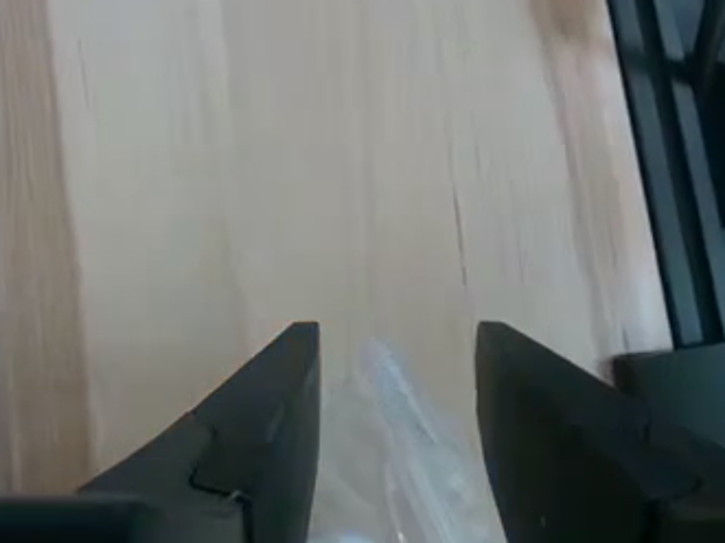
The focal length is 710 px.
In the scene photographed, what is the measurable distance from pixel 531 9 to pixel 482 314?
76mm

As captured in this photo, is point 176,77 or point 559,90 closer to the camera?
point 176,77

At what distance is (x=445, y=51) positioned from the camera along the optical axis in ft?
0.520

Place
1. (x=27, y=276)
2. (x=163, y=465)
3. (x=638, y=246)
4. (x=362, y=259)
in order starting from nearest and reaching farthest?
(x=163, y=465) < (x=27, y=276) < (x=362, y=259) < (x=638, y=246)

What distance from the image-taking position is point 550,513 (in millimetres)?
80

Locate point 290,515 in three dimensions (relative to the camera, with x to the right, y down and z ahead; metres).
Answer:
(-0.008, 0.026, 0.077)

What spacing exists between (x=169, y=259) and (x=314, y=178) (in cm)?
3.3

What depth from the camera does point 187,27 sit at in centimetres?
13.9

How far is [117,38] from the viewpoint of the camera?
0.440 feet

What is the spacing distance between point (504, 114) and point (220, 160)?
6.6cm

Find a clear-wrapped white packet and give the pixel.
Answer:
[373,530]

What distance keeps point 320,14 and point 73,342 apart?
8.4 centimetres

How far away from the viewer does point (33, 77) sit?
0.419 feet

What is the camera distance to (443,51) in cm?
15.8

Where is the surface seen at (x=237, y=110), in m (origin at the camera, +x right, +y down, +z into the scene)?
(-0.025, -0.032, 0.140)

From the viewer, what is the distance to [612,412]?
0.250ft

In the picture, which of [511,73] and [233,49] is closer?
[233,49]

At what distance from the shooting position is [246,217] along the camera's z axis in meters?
0.137
